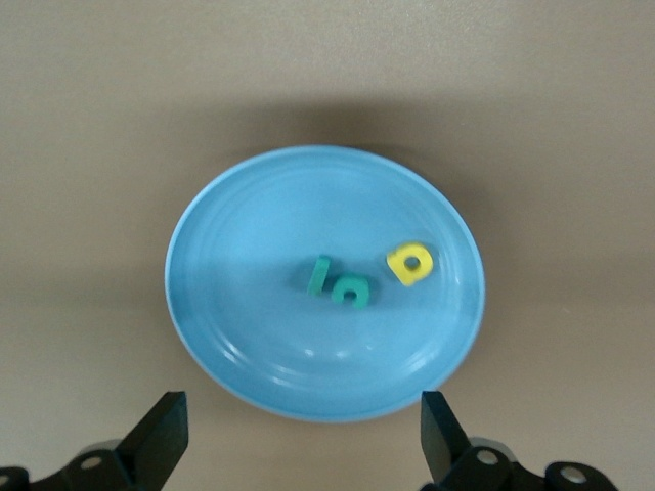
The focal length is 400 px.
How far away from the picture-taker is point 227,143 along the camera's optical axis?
0.764ft

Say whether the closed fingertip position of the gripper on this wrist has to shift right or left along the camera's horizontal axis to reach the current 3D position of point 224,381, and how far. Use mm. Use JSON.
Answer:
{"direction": "left", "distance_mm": 64}

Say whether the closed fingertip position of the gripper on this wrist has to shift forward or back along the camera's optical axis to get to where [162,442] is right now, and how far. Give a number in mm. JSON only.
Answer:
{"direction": "back", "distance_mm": 37}

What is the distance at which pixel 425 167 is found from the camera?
0.234m

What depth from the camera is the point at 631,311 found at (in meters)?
0.267

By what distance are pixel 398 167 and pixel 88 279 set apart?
0.744ft

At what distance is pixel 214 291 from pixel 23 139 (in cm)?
14.5

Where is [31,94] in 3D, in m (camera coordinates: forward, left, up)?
(0.225, 0.171, 0.089)

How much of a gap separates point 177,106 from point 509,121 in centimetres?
18.7

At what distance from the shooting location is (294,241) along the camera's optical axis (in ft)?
0.829

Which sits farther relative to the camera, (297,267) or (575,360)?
(575,360)

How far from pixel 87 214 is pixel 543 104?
28.3 cm

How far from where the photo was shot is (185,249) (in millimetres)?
242

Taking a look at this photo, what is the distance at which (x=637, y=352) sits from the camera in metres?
0.281

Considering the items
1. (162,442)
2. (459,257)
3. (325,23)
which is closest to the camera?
(162,442)

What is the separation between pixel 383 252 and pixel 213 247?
0.108 meters

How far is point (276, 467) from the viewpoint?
13.82 inches

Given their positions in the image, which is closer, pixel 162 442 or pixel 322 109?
pixel 162 442

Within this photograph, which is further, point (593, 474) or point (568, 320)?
point (568, 320)

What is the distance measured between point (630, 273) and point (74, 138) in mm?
359

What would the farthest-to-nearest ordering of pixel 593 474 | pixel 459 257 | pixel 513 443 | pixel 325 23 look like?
1. pixel 513 443
2. pixel 459 257
3. pixel 325 23
4. pixel 593 474

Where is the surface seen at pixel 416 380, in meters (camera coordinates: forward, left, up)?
(0.277, -0.060, -0.091)

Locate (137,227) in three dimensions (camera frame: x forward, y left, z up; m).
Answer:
(0.258, 0.126, 0.015)

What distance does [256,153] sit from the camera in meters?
0.235

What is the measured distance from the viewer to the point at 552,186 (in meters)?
0.235

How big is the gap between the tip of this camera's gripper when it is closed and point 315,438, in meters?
0.195

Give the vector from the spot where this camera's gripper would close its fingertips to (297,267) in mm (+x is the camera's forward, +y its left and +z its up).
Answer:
(96, 12, 51)
